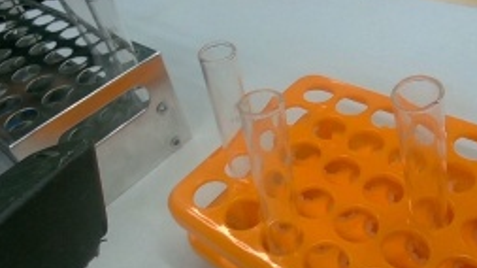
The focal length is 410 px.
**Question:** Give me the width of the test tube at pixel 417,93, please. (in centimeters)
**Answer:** 1.4

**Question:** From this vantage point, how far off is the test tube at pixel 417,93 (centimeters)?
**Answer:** 12.6

